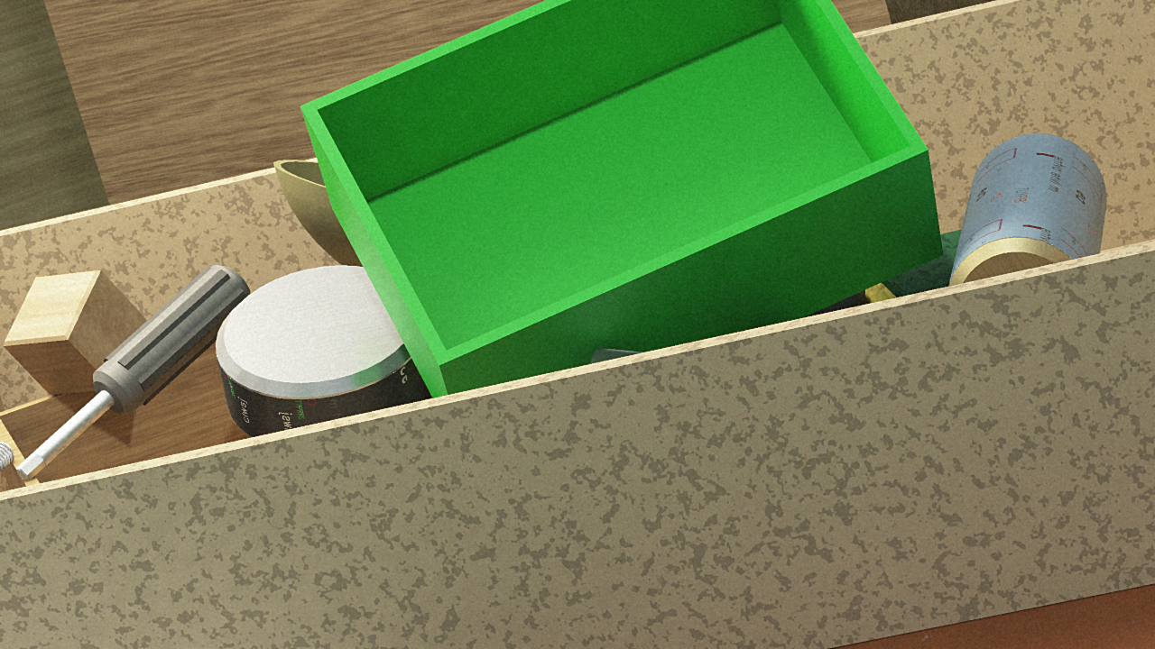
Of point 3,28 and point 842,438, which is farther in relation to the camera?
point 3,28

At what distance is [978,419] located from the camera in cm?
158.8

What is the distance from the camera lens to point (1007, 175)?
5.663 feet

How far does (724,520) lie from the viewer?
63.59 inches

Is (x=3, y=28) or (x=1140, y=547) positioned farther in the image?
(x=3, y=28)

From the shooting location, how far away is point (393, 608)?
1.65 metres

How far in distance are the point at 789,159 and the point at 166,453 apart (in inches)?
13.76

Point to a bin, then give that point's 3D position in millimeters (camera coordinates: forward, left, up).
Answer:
(622, 181), at (1771, -17, 56)

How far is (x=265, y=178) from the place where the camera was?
2.02m

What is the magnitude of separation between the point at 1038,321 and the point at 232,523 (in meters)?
0.30

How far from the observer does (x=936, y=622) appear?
161.6cm

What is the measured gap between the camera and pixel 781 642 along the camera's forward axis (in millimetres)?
1627

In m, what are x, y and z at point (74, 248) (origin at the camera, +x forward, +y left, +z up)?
(2.044, 0.226, 0.034)

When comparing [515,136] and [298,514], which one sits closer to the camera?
[298,514]

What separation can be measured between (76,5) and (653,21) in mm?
1319

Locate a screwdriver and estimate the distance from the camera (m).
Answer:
(152,356), 1.860 m

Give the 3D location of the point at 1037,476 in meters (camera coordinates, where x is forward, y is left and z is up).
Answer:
(1.591, -0.161, -0.053)

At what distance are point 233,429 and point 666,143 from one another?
290 mm

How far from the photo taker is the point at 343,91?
1740 millimetres
